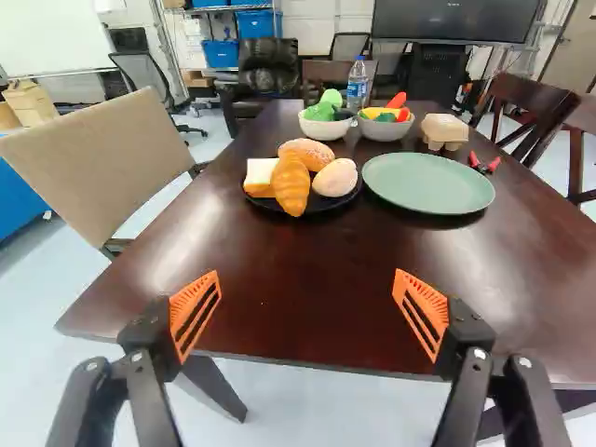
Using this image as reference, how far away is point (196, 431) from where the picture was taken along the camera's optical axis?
2.417 feet

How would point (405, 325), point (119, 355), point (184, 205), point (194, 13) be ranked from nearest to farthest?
point (405, 325), point (184, 205), point (119, 355), point (194, 13)

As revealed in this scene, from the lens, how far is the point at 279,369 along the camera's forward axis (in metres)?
0.871

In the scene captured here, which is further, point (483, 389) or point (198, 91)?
point (198, 91)

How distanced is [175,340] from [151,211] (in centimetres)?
192.4

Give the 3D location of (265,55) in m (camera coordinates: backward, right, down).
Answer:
(-2.441, -0.444, -1.955)

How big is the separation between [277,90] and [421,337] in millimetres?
3023

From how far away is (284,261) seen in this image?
32.0cm

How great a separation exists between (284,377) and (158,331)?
0.894 m

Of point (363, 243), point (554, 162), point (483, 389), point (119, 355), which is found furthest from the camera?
point (554, 162)

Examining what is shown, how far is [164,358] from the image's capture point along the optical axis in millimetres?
113

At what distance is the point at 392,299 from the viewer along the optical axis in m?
0.273

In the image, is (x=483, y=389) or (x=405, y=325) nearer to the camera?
(x=483, y=389)

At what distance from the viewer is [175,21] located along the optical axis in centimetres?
259.6

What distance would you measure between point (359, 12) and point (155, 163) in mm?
3678

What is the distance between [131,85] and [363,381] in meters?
3.130

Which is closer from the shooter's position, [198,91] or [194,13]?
[194,13]

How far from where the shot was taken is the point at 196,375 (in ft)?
1.359

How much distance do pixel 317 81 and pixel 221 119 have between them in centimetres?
301.8

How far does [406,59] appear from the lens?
9.979 ft

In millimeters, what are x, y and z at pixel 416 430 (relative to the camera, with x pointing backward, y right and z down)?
(-724, 370, 665)

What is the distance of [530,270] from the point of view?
1.002 ft

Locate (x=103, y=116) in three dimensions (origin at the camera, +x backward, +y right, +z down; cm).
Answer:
(-51.2, -47.6, -27.1)
